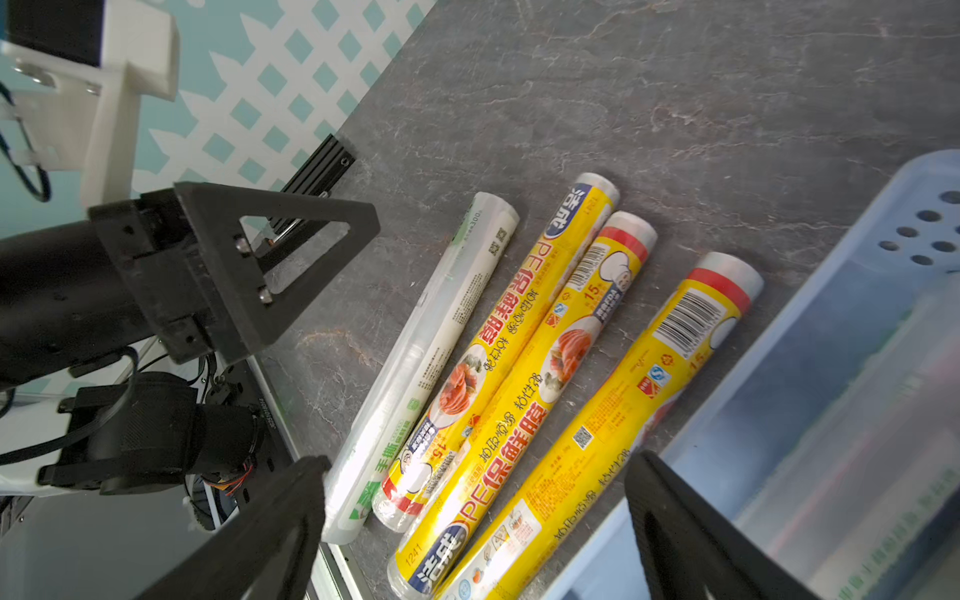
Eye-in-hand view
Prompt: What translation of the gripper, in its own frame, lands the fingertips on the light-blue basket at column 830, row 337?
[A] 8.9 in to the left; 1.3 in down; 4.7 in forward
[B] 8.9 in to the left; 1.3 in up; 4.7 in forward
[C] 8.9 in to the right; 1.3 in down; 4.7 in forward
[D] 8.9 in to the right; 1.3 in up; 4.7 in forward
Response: C

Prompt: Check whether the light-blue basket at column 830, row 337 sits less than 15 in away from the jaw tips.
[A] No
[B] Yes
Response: B

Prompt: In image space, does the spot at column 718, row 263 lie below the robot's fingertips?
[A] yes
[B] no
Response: B

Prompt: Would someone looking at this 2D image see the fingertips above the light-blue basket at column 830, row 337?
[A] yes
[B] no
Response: B

